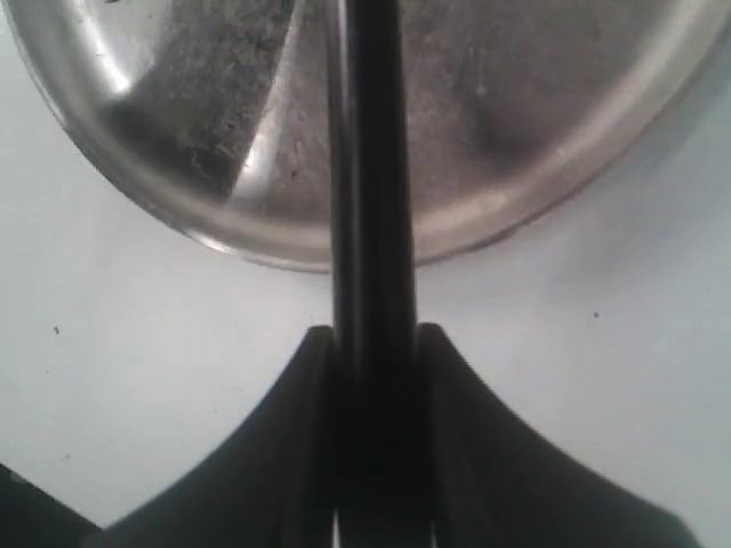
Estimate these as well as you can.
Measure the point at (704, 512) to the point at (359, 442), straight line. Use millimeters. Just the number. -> 149
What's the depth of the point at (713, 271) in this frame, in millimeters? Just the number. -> 180
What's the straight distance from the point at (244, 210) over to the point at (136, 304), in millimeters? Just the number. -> 71
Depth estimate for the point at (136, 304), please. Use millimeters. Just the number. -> 241
